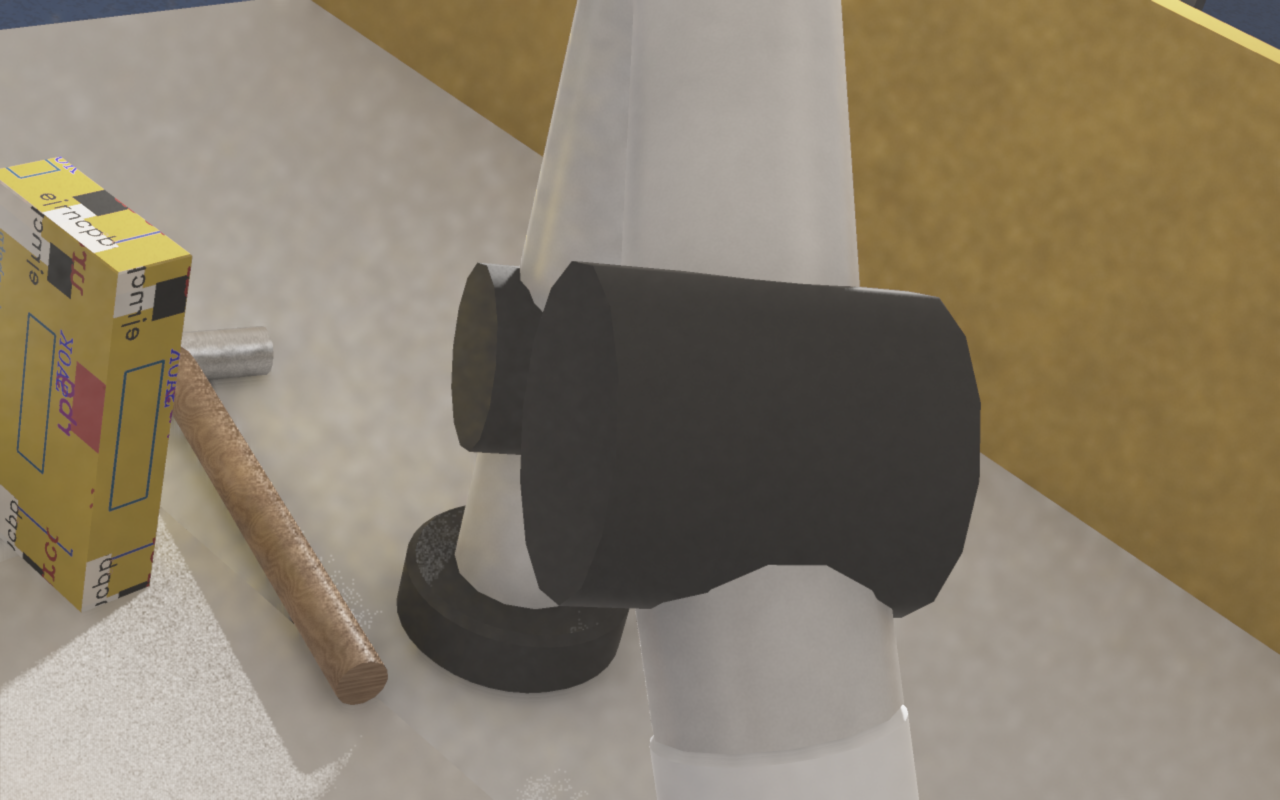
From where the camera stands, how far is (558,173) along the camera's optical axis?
0.83 m

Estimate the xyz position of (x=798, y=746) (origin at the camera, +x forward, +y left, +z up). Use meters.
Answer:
(0.479, -0.038, -0.082)

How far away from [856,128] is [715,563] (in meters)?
0.79

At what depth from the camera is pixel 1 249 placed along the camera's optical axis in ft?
2.87

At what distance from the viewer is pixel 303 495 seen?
1027mm

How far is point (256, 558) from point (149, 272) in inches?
7.15

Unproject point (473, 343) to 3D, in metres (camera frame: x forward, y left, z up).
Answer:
(0.889, 0.073, 0.025)

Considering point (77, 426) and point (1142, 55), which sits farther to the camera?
point (1142, 55)

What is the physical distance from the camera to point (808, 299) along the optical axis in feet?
1.60

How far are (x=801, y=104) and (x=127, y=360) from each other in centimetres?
40.2

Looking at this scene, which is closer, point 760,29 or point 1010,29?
point 760,29

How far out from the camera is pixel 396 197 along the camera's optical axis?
132.6 centimetres

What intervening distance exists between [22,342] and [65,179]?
0.07 metres

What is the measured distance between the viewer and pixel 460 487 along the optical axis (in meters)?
1.06

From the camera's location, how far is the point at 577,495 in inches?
18.74

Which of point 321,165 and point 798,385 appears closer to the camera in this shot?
point 798,385

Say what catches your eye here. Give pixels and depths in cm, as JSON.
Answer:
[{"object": "hammer", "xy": [268, 510], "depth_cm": 96.6}]

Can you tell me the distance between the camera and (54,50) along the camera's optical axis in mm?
1394
